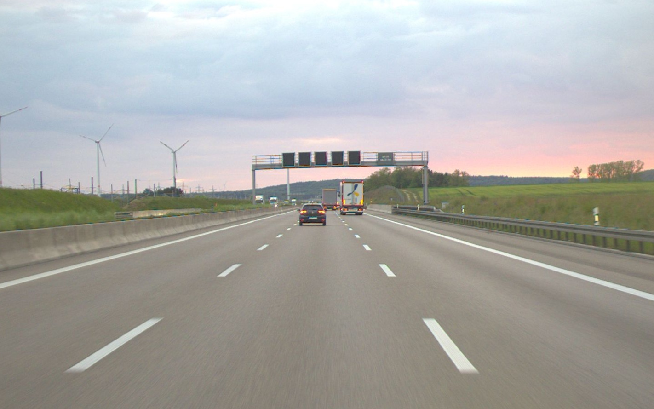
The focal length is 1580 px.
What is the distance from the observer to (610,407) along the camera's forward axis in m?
11.5

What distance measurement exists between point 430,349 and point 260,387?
137 inches

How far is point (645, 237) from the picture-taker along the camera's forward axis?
47.7 metres

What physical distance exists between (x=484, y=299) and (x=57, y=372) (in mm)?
11167

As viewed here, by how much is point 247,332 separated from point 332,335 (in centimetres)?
102

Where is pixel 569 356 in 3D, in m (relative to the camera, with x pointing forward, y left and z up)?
(15.18, -2.34, -1.46)

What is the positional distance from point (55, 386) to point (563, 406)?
4.11 meters

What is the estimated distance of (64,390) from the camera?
490 inches

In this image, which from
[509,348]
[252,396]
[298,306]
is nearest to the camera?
[252,396]

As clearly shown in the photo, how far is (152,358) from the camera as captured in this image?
49.0ft

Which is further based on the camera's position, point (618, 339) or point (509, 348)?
point (618, 339)

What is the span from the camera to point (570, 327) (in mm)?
18660

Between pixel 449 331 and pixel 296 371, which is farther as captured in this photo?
pixel 449 331

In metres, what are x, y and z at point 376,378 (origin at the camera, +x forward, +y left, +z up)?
(13.37, -0.42, -1.47)

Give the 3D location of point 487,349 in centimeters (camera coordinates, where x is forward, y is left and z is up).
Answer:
(1574, -161, -144)

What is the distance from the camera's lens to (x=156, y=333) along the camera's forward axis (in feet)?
57.7

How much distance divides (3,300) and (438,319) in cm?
722

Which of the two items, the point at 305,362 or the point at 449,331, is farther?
the point at 449,331

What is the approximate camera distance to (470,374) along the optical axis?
44.4ft

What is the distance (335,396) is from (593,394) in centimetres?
204

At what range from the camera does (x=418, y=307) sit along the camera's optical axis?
21.8 meters

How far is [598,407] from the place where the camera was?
11.5m

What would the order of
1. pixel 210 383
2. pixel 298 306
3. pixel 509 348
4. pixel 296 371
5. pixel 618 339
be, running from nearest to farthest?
pixel 210 383 → pixel 296 371 → pixel 509 348 → pixel 618 339 → pixel 298 306
